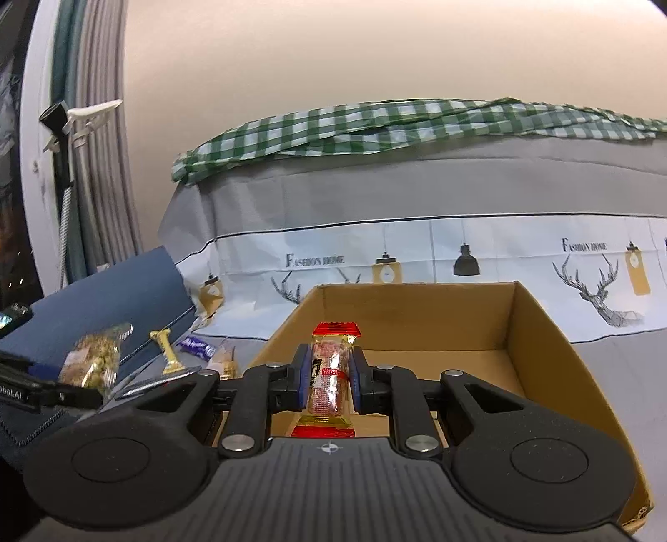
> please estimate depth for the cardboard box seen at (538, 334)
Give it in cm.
28.6 cm
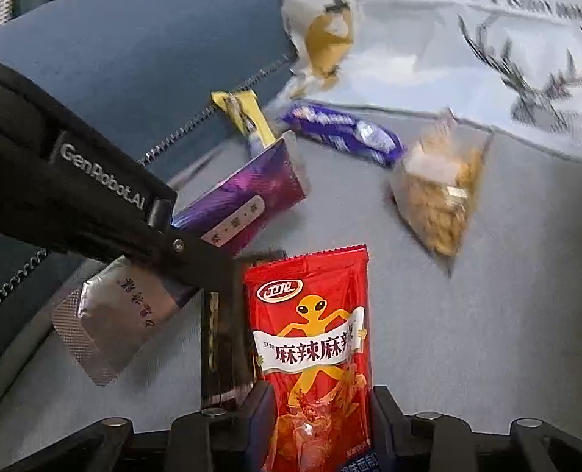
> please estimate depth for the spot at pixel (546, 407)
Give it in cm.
18.0 cm
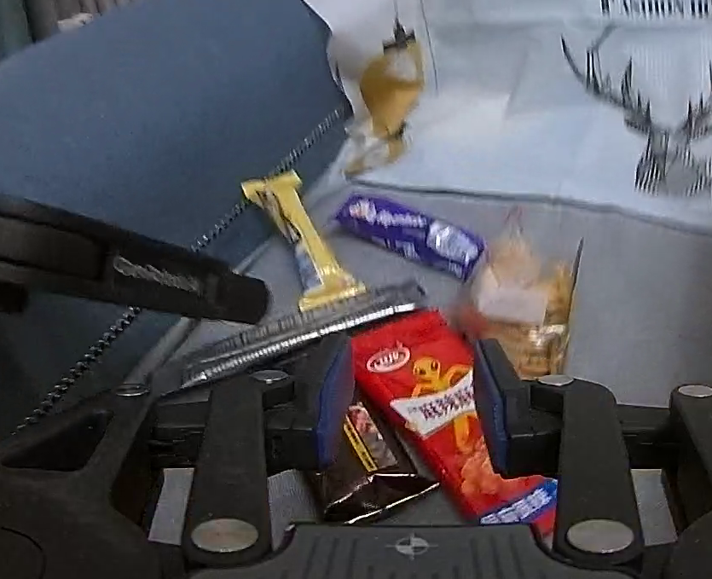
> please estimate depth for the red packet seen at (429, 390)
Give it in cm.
30.5 cm
